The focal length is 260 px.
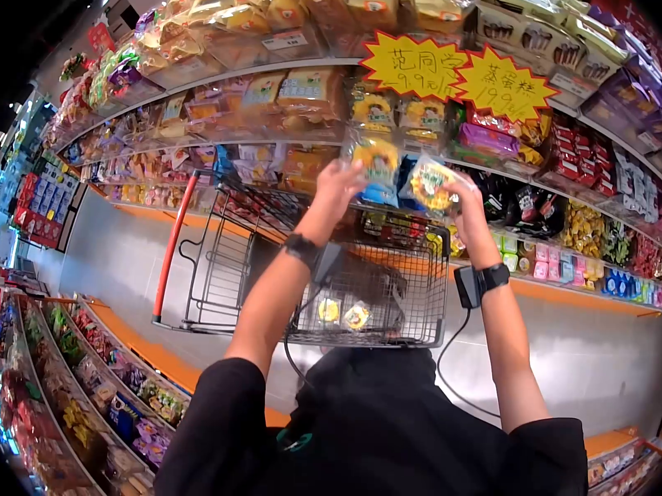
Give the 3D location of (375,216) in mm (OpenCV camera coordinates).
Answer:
(163, -118, 928)

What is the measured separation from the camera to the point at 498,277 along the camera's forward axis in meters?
0.336

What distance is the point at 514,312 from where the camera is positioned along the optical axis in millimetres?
309

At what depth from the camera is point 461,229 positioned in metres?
0.397

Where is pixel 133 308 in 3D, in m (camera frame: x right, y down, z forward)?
(-1.804, 0.534, 1.749)

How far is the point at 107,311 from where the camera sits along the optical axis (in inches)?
65.94

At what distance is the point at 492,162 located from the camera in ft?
1.617

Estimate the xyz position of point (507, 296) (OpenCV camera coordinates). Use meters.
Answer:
(0.273, 0.074, 0.320)

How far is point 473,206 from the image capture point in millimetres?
344

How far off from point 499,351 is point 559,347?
5.032 feet

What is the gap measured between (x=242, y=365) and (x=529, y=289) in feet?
4.806

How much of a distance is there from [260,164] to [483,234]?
2.512 feet

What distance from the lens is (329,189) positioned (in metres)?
0.430

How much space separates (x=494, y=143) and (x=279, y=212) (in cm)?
76.3

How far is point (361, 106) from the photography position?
1.644ft

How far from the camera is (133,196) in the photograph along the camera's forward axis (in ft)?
5.093
